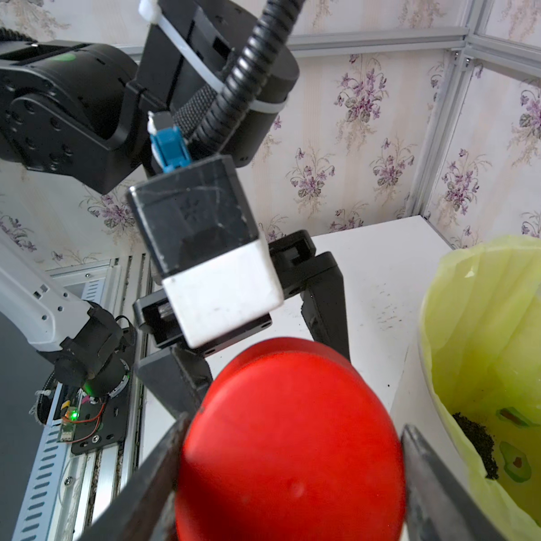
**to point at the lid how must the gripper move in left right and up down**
0.002 m to the left, 0.014 m up

